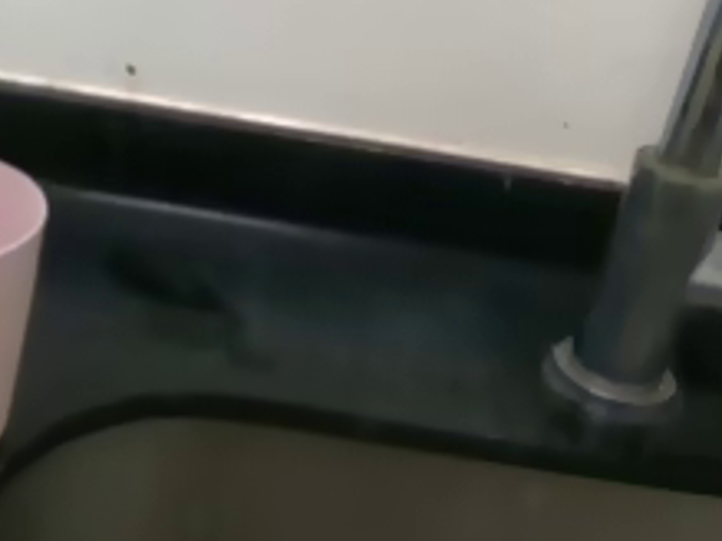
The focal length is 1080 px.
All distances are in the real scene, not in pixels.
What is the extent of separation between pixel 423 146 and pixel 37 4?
7.34 inches

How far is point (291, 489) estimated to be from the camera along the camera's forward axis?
38.1cm

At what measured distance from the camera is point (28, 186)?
32.8 centimetres

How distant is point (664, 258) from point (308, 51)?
0.18m

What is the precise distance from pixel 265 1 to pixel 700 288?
21.7cm

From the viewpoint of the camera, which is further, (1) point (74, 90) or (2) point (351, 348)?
(1) point (74, 90)

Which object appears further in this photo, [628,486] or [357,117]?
[357,117]

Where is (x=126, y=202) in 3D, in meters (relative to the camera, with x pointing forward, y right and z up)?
(0.496, -0.110, 0.032)

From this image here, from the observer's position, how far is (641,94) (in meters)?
0.49

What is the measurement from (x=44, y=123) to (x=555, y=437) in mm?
262

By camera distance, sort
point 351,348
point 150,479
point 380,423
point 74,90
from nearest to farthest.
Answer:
point 150,479
point 380,423
point 351,348
point 74,90

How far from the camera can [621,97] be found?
494 mm

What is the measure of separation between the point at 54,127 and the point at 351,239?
0.15m

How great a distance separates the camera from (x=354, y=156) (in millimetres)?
491

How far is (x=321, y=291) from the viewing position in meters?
0.46

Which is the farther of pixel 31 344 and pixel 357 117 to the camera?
pixel 357 117

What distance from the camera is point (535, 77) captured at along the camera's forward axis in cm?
48.9

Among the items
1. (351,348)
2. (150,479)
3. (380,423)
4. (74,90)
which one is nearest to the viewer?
(150,479)

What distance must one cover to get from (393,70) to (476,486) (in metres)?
0.19

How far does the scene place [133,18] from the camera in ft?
1.55

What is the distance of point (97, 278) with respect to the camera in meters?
0.44

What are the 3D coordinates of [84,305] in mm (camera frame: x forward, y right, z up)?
(421, -110, -14)

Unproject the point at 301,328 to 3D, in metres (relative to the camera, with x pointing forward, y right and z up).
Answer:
(0.434, -0.025, -0.023)
